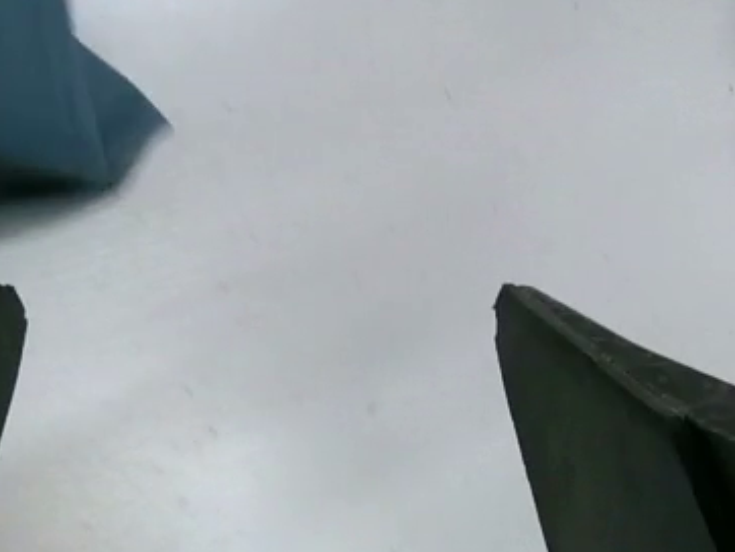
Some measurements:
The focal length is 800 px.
farther from viewpoint the spot at pixel 539,145 vs the spot at pixel 33,378 ... spot at pixel 539,145
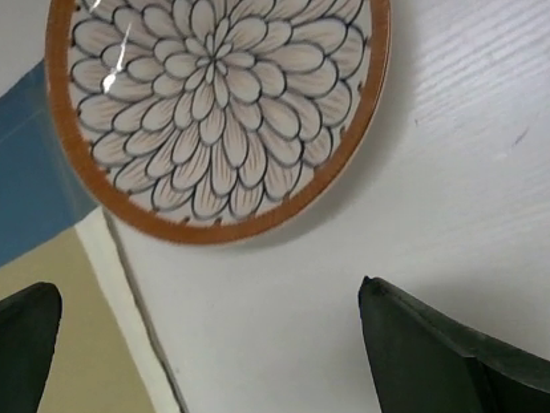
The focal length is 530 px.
farther from viewpoint the spot at pixel 435,60 vs the spot at pixel 81,55 ... spot at pixel 81,55
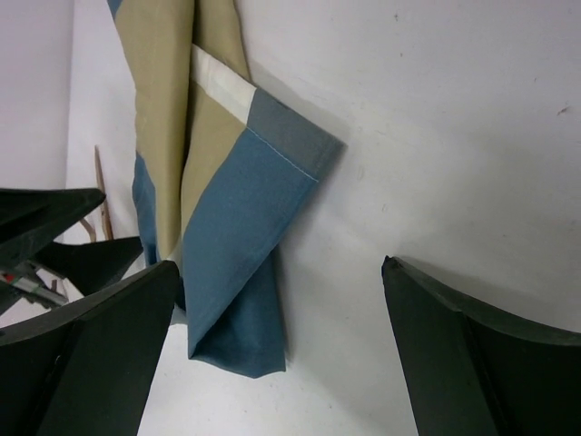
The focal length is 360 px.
farther from viewpoint the spot at pixel 25,202 vs the spot at pixel 60,34 ... spot at pixel 60,34
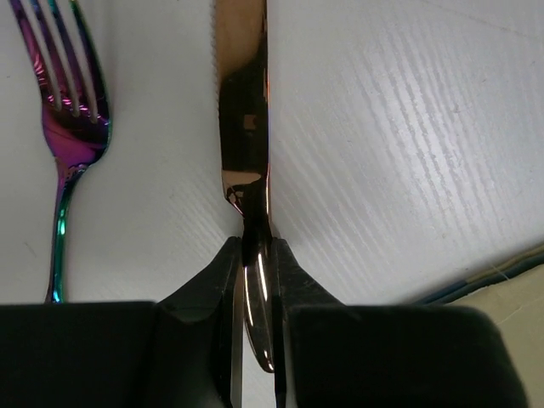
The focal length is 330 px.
farther from viewpoint the spot at pixel 162,25 vs the spot at pixel 392,180 ... spot at pixel 392,180
